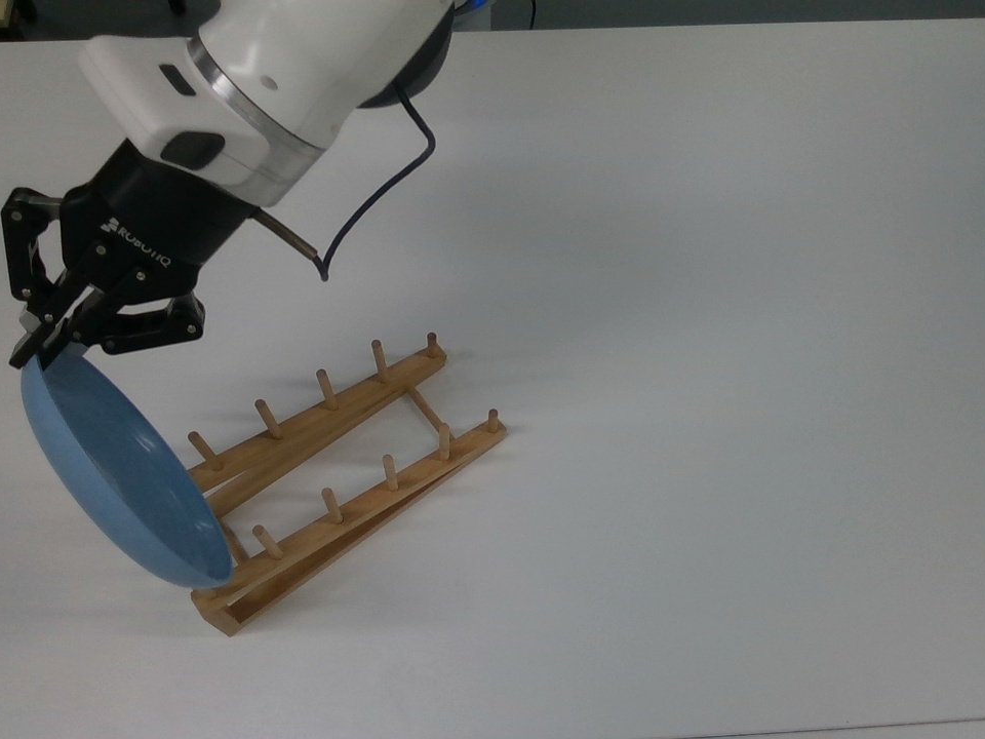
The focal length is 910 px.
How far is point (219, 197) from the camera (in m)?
0.49
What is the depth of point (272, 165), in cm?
48.2
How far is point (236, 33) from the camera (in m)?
0.46
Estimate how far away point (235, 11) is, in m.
0.46
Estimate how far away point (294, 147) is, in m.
0.48
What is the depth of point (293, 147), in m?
0.48
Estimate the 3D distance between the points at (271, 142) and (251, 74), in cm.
3.4
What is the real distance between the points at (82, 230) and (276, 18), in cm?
16.6
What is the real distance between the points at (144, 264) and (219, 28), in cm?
14.3
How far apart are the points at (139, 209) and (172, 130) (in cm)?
7.6
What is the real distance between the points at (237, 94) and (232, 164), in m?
0.04
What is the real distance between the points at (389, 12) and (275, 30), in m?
0.06
